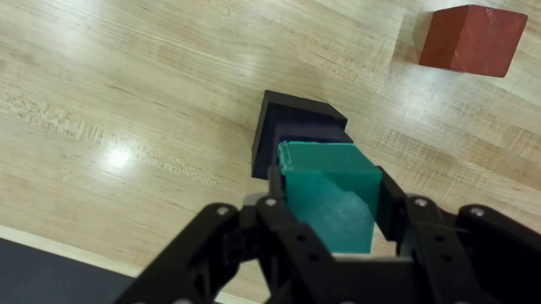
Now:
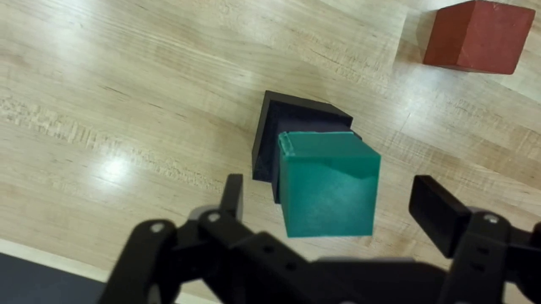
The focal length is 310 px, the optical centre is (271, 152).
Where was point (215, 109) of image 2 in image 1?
[216, 108]
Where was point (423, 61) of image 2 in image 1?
[419, 62]
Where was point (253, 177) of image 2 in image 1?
[252, 174]
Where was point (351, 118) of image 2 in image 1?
[346, 120]
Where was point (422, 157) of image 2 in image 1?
[416, 155]
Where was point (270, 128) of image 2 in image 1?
[268, 128]
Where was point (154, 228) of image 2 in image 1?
on the gripper
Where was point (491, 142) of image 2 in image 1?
[484, 141]
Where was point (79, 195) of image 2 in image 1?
[87, 188]
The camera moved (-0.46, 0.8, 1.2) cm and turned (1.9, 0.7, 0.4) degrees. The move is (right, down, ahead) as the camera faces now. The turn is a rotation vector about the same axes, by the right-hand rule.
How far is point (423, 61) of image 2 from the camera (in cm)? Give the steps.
Same point in image 1: (419, 62)
Lens distortion: small
Corrected for the turn = (419, 62) rotated by (-1.9, -0.7, -0.4) degrees = (412, 73)
Parallax in y = 73 - 61 = 12 px
Pixels from centre = 73 - 152 = -79 px
Depth = (focal length * move down - pixels from centre * move ahead) / parallax = (310 * 0.8 - (-79) * 1.2) / 12 = (248 - (-94.8)) / 12 = 342.8 / 12 = 28.6 cm
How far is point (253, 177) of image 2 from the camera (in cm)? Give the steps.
Same point in image 1: (252, 174)
Lens distortion: small
Corrected for the turn = (252, 174) rotated by (-1.9, -0.7, -0.4) degrees = (248, 185)
Parallax in y = 185 - 177 = 8 px, too small to triangulate
Depth: about 25.1 cm
